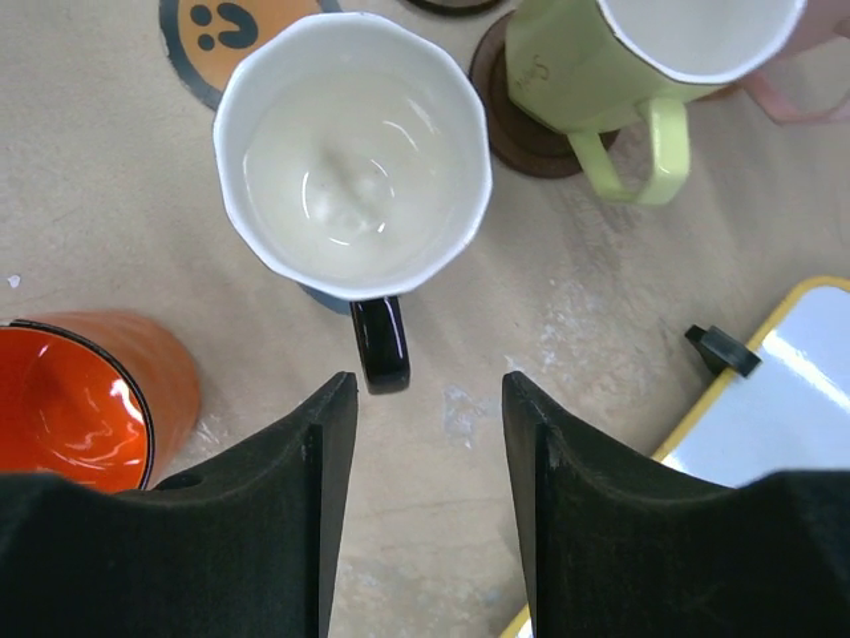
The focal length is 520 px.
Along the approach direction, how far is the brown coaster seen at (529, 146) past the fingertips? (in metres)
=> about 0.165 m
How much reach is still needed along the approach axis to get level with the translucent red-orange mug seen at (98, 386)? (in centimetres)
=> about 5.2 cm
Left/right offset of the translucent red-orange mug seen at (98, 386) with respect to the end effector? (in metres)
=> 0.160 m to the left
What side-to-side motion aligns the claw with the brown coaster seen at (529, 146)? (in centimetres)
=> 5.2 cm to the right
